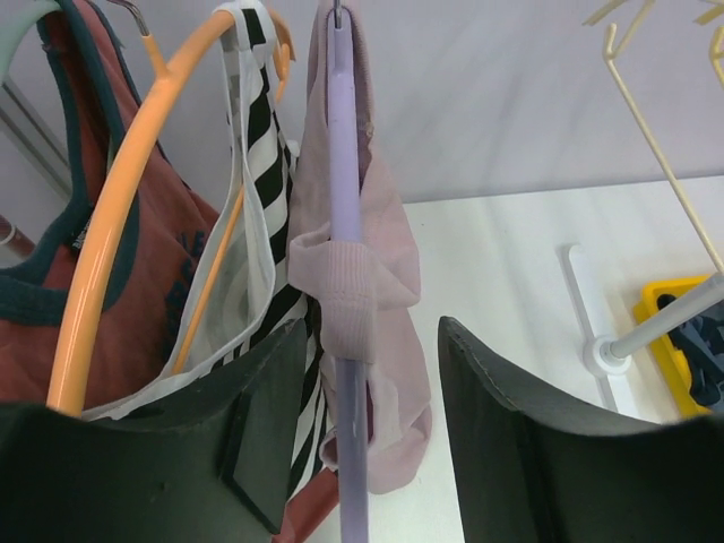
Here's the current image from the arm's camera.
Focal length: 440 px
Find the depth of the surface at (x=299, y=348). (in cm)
roughly 13.6 centimeters
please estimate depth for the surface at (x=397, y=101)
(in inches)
roughly 22.7 inches
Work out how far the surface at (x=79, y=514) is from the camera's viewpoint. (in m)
roughly 0.042 meters
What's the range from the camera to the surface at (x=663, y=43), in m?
roughly 0.555 meters
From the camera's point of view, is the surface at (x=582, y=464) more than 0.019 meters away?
yes
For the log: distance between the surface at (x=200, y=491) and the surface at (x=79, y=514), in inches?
roughly 0.9 inches
